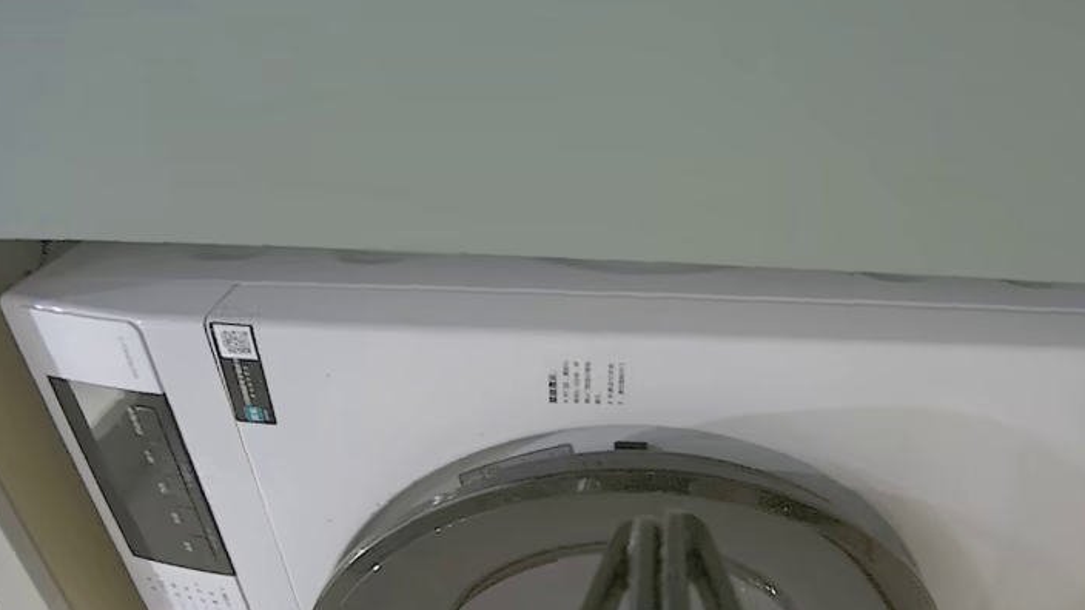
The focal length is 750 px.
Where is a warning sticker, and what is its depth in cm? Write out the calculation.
Location: (584, 382)
Edge pixels: (546, 382), (629, 382)
Size in the image = 629 - 546 = 83 px
Actual size ≈ 4.9 cm
Depth = focal length · actual size / size in the image = 750 · 4.9 / 83 = 44.3 cm
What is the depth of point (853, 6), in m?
0.350
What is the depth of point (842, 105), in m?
0.374
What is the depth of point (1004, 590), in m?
0.573
